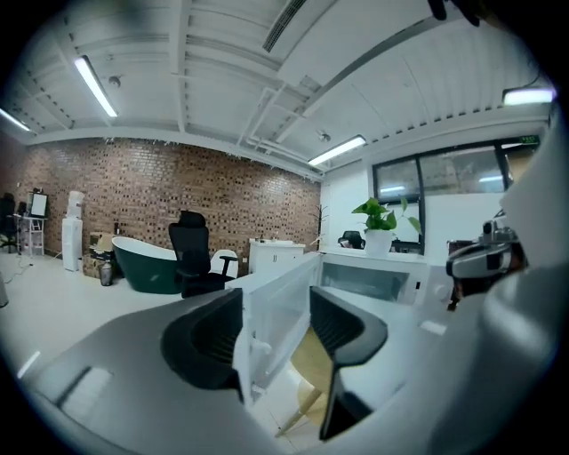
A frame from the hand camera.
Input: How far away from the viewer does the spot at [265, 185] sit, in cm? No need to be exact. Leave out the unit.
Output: 278
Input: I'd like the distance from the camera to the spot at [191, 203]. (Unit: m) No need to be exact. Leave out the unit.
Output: 2.07
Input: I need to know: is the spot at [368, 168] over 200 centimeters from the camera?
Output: yes
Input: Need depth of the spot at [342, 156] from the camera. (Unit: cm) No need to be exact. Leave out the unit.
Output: 284
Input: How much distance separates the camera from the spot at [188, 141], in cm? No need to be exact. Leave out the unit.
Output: 197
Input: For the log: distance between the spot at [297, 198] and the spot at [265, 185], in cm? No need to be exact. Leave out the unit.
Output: 86
